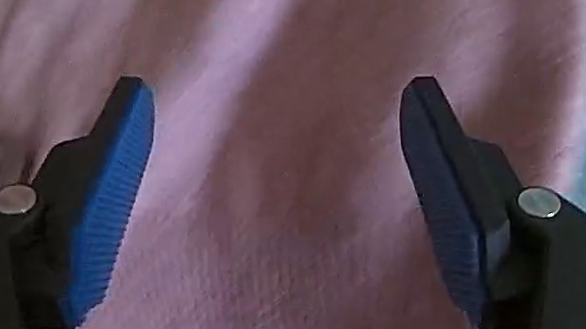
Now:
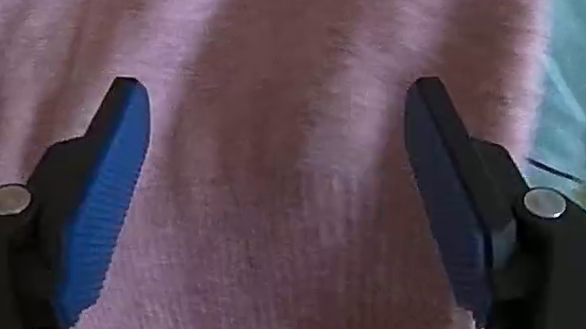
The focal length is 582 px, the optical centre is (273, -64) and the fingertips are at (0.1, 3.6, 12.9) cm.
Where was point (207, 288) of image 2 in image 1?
[244, 315]
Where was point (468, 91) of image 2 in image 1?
[513, 142]
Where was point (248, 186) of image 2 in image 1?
[291, 219]
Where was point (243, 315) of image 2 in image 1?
out of view
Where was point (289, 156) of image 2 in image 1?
[333, 192]
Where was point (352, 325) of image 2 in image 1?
out of view
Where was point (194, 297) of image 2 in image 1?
[232, 322]
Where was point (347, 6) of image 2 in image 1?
[398, 52]
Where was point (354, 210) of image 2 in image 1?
[396, 248]
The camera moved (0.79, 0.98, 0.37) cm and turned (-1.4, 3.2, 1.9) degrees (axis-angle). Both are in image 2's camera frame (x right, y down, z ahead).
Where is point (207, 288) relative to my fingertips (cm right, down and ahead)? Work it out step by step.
Match in image 1: (244, 315)
Lens distortion: too large to triangulate
Depth ≈ 17.6 cm
Right of the camera ≈ -2.3 cm
Down from the camera ≈ 12.4 cm
From the fingertips = (right, down, depth) - fingertips = (-2.3, 12.4, 17.6) - (0.1, 3.6, 12.9) = (-2.4, 8.8, 4.7) cm
Would the fingertips close on that exact spot? no
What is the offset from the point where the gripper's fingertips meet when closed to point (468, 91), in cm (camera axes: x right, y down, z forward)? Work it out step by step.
Match in image 1: (513, 142)
Lens distortion: too large to triangulate
Depth ≈ 15.1 cm
Right of the camera ≈ 5.4 cm
Down from the camera ≈ 4.3 cm
From the fingertips = (right, down, depth) - fingertips = (5.4, 4.3, 15.1) - (0.1, 3.6, 12.9) = (5.3, 0.7, 2.2) cm
Would the fingertips close on that exact spot? no
